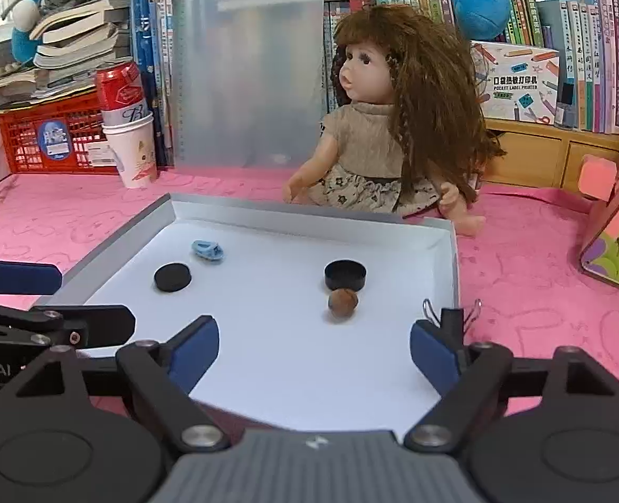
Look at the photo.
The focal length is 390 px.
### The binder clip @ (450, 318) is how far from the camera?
About 23.6cm.

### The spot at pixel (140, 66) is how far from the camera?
About 49.8cm.

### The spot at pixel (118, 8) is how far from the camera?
About 45.1cm.

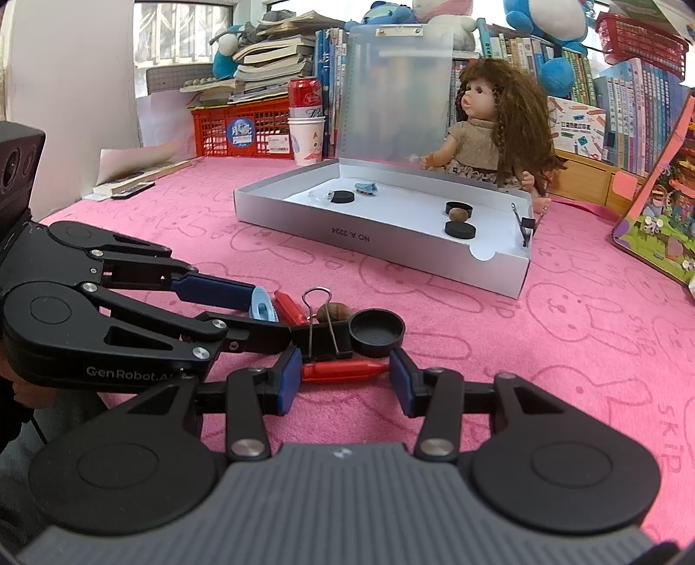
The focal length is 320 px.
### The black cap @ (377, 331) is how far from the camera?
About 17.4cm.

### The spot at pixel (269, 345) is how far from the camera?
About 16.6cm.

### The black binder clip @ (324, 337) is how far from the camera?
About 16.1cm.

